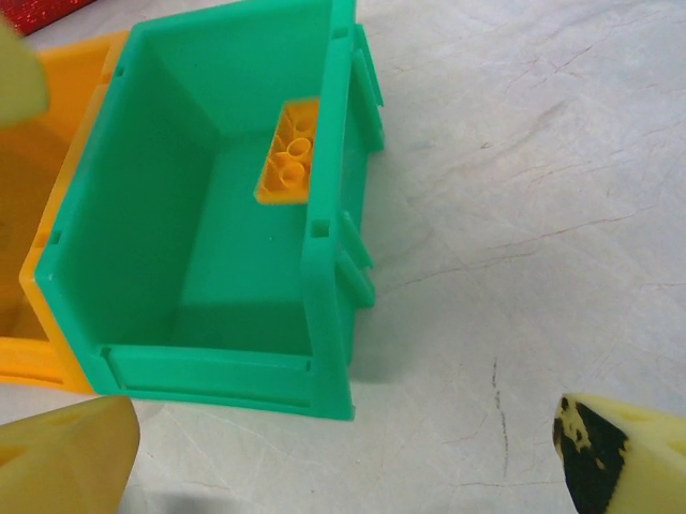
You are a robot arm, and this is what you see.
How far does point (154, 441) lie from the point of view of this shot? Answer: Somewhere near 21.0 cm.
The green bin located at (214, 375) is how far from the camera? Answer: That's 16.9 cm.
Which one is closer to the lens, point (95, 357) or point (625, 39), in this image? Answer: It looks like point (95, 357) is nearer.
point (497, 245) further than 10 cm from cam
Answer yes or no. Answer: Yes
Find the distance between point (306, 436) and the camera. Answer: It's 18.9 cm away.
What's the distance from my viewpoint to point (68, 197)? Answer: Depth: 17.5 cm.
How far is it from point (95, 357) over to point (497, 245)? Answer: 18.5 cm
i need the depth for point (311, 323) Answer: Roughly 14.0 cm.
